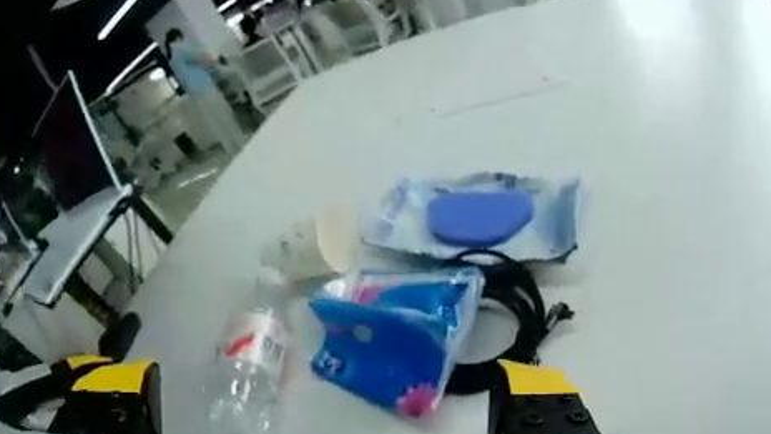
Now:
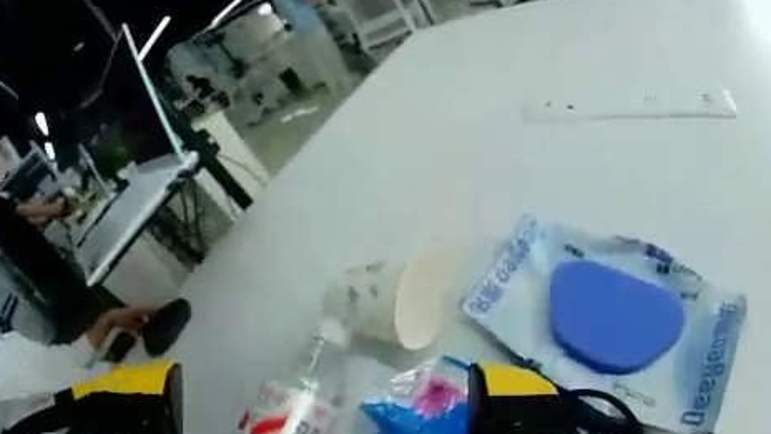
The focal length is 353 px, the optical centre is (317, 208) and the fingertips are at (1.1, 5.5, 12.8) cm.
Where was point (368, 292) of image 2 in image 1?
[295, 236]
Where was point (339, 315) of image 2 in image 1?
[276, 264]
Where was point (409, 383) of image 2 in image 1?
[341, 288]
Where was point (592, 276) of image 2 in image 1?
[457, 200]
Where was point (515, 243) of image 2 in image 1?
[396, 193]
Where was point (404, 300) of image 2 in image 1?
[323, 234]
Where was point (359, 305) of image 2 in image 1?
[290, 247]
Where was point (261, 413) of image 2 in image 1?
[231, 339]
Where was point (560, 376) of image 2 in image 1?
[446, 253]
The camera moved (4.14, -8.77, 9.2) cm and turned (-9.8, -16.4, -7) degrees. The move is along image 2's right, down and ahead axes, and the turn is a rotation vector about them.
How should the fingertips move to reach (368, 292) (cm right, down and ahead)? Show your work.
Same point in image 1: (295, 236)
Lens distortion: small
Corrected for the turn = (295, 236) rotated by (9.8, 16.4, 7) degrees = (398, 179)
Parallax in y = 179 - 292 = -113 px
Pixels from centre = 179 - 208 = -29 px
Depth = (focal length · move down - pixels from centre · move ahead) / parallax = (353 · (-8.77) - (-29) · 9.2) / (-113) = (-3095.81 - (-266.8)) / (-113) = -2829.01 / (-113) = 25.0 cm
Right of the camera ≈ 3.7 cm
Down from the camera ≈ 6.1 cm
From the fingertips = (right, down, depth) - fingertips = (3.7, 6.1, 25.0) - (1.1, 5.5, 12.8) = (2.6, 0.6, 12.2) cm
Between the fingers? no
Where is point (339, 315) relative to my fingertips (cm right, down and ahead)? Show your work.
Same point in image 1: (276, 264)
Lens distortion: small
Corrected for the turn = (276, 264) rotated by (9.8, 16.4, 7) degrees = (375, 204)
Parallax in y = 204 - 315 = -111 px
Pixels from centre = 204 - 208 = -4 px
Depth = (focal length · move down - pixels from centre · move ahead) / parallax = (353 · (-8.77) - (-4) · 9.2) / (-111) = (-3095.81 - (-36.8)) / (-111) = -3059.01 / (-111) = 27.6 cm
Right of the camera ≈ 1.8 cm
Down from the camera ≈ 8.6 cm
From the fingertips = (right, down, depth) - fingertips = (1.8, 8.6, 27.6) - (1.1, 5.5, 12.8) = (0.7, 3.1, 14.8) cm
Between the fingers? no
